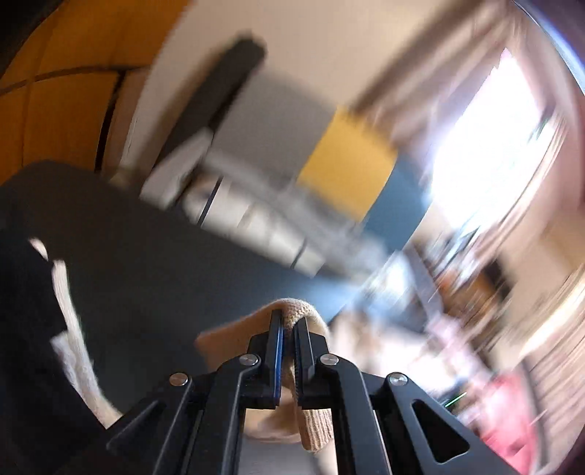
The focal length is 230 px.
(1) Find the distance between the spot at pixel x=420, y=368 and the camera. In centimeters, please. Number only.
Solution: 42.9
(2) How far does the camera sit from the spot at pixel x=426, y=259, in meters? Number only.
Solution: 1.457
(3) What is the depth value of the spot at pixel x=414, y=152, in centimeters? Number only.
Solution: 93.9
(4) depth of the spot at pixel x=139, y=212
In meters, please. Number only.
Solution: 0.329
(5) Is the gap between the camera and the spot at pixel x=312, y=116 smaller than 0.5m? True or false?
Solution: false
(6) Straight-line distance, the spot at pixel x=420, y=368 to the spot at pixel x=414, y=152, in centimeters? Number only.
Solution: 100.6
